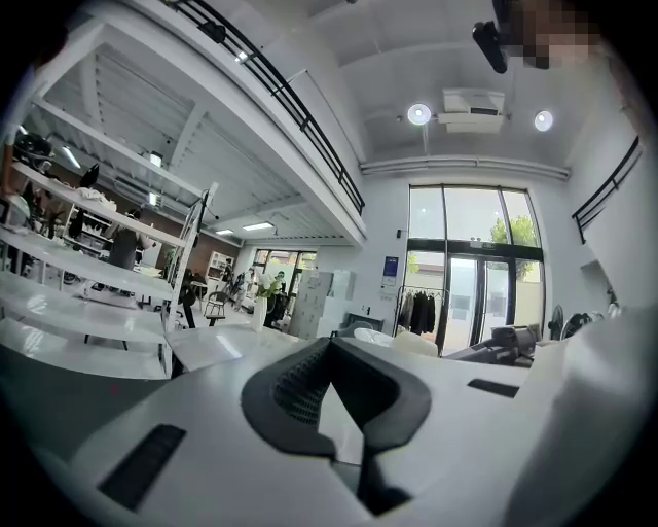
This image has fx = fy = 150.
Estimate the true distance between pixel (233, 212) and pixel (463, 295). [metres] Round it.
6.0 metres
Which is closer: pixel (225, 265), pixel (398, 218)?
Pixel (398, 218)
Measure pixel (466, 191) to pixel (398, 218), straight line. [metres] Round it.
2.2 metres
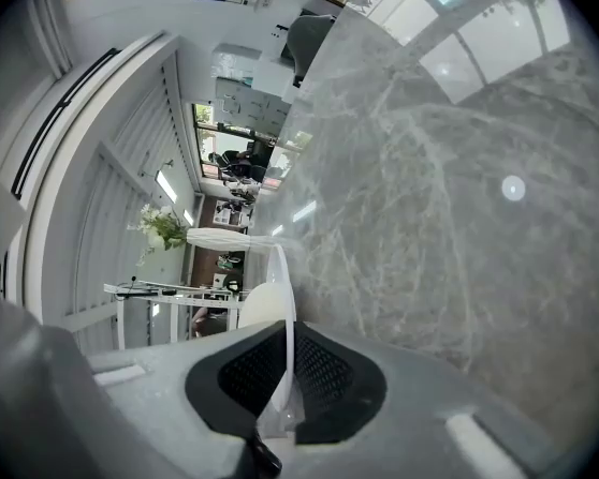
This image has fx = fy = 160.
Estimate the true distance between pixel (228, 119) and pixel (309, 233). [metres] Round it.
3.4 metres
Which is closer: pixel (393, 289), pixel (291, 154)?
Pixel (393, 289)
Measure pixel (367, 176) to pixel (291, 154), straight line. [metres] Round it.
0.2 metres
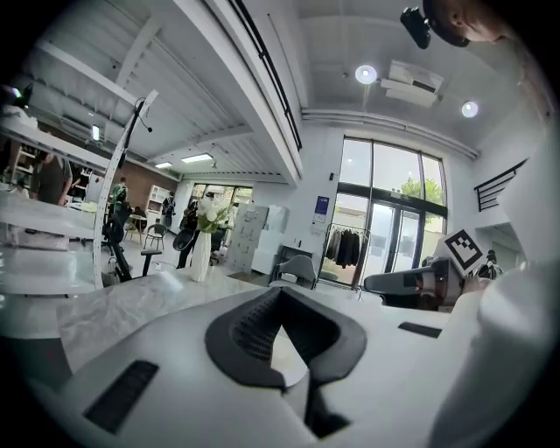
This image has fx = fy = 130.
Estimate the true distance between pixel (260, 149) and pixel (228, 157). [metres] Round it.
1.1 metres
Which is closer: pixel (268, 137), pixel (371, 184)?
Pixel (268, 137)
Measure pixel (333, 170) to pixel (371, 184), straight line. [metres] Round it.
1.1 metres
